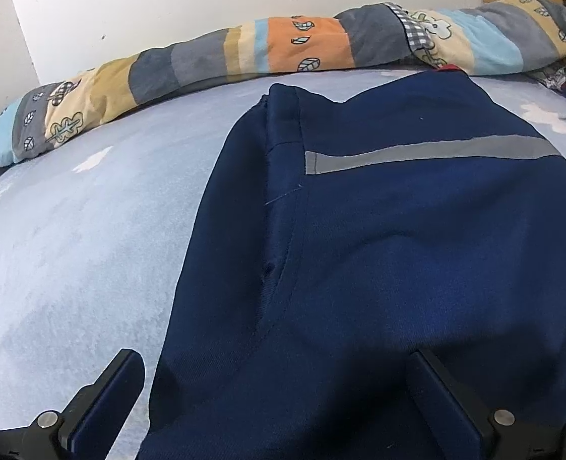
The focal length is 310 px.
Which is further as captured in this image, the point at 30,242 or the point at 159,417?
the point at 30,242

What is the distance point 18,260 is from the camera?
0.820 ft

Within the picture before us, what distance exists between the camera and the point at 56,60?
34.53 inches

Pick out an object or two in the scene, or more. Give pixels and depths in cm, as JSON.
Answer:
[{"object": "navy garment", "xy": [430, 252], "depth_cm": 12.2}, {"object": "pale blue cloud-print sheet", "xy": [52, 252], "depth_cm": 24.4}]

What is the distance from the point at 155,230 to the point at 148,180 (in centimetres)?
10.4

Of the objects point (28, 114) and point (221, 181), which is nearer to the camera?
point (221, 181)

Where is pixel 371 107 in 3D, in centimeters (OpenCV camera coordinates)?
(7.7, -10.8, 24.8)

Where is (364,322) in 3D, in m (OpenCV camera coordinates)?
(0.030, 0.033, 0.105)

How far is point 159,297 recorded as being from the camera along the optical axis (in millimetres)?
175

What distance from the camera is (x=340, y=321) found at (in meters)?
0.106

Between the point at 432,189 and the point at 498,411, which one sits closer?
the point at 498,411

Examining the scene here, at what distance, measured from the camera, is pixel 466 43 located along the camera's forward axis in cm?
50.0

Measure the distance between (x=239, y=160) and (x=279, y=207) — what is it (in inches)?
2.20

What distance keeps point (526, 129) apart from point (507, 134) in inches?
1.55

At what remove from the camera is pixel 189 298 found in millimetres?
126

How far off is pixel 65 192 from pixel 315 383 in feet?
1.414

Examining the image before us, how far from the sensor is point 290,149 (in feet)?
0.626

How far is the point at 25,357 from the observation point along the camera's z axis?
14.8cm
